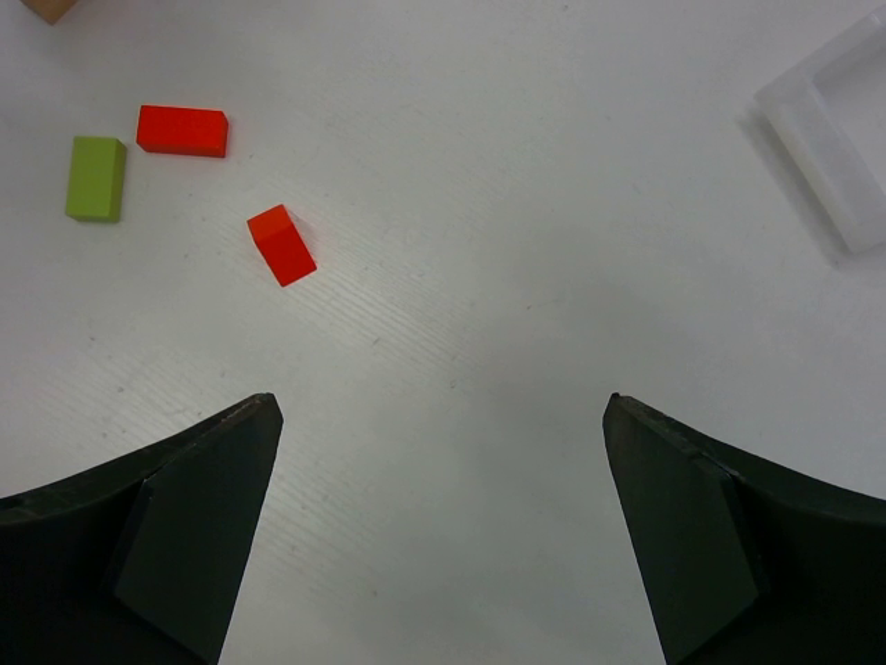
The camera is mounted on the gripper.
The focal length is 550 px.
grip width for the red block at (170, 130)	28 millimetres
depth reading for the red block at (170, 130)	328 millimetres
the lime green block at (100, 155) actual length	50 millimetres
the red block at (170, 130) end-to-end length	52 millimetres
